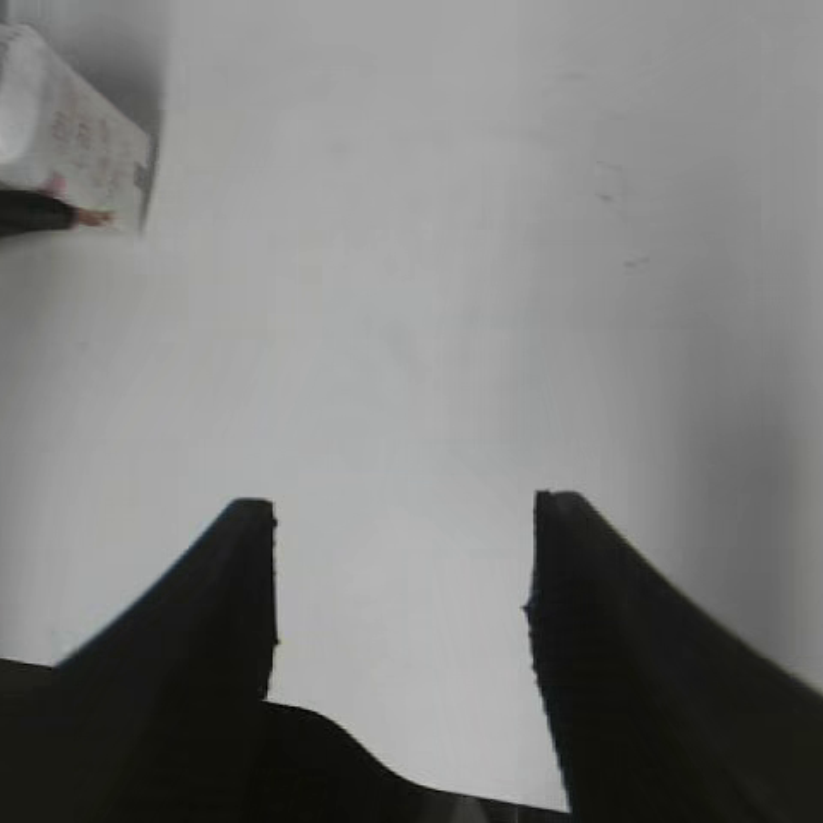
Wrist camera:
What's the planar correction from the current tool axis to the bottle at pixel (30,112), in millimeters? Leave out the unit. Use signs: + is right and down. -138, -32
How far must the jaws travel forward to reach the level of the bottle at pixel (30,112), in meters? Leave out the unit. 0.242
